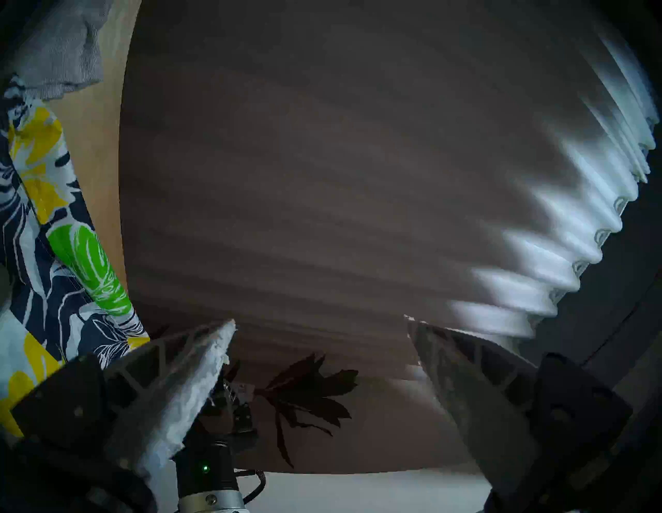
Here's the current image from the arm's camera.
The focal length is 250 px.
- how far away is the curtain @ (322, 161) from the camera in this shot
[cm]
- 77 cm
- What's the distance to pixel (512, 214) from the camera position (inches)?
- 39 in
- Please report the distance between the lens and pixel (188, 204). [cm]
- 81 cm
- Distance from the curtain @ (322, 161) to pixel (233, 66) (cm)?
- 36 cm
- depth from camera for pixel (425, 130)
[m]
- 0.76 m
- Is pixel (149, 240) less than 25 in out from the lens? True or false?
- false
